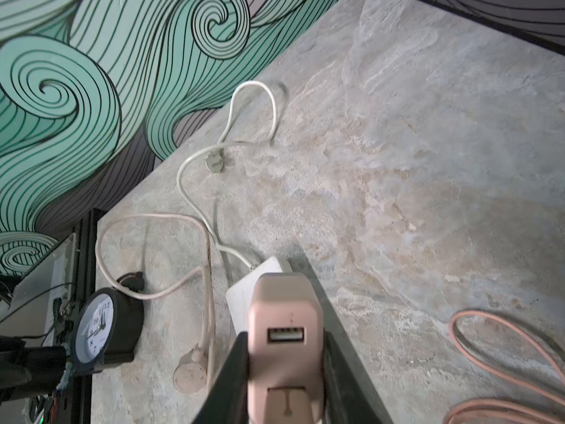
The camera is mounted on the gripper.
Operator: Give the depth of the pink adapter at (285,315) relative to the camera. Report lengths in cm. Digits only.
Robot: 7.9
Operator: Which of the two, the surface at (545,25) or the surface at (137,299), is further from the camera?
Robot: surface at (137,299)
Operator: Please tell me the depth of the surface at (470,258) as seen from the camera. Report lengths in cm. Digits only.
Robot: 20.9
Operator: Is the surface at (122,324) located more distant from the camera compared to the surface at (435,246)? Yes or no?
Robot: yes
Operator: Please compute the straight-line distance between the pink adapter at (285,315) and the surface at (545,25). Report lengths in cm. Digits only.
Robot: 39.7
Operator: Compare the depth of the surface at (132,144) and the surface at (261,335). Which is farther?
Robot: surface at (132,144)
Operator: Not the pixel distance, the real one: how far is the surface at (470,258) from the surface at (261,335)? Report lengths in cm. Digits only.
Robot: 21.7
